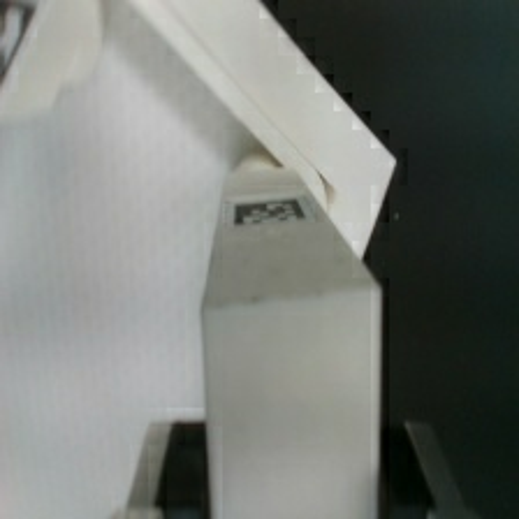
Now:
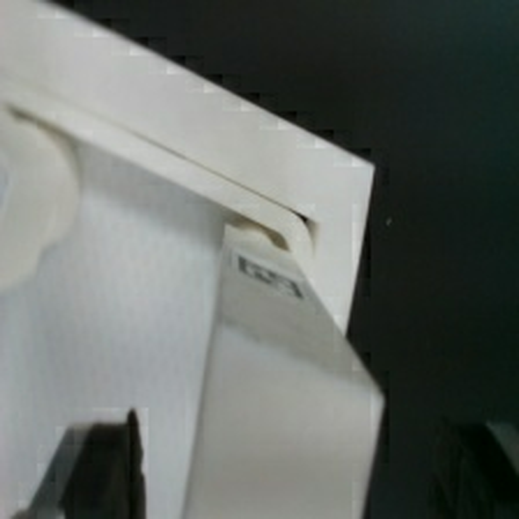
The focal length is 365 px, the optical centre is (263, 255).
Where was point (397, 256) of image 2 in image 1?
[396, 253]
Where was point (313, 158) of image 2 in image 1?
[341, 126]
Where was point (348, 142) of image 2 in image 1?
[372, 124]
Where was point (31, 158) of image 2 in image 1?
out of view
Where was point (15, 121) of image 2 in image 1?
out of view
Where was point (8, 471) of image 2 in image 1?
out of view
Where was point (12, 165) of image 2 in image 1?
out of view
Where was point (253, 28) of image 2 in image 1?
out of view
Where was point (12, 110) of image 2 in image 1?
out of view
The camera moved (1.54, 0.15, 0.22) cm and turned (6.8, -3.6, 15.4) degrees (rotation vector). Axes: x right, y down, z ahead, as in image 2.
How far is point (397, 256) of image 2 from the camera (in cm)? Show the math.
In image 1: (396, 253)
Lens distortion: small
Without the rotation = (396, 253) rotated by (-6.8, 3.6, -15.4) degrees = (423, 257)
Parallax in x = 423 - 397 = 26 px
Pixels from centre = 423 - 263 = 160 px
Depth = (focal length × move right - pixels from centre × move ahead) / parallax = (365 × 1.54 - 160 × 0.22) / 26 = (562.1 - 35.2) / 26 = 526.9 / 26 = 20.3 cm
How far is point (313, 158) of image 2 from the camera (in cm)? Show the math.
In image 1: (341, 126)
Lens distortion: small, but non-square pixels can throw off triangulation
Depth by eye ≈ 16.3 cm
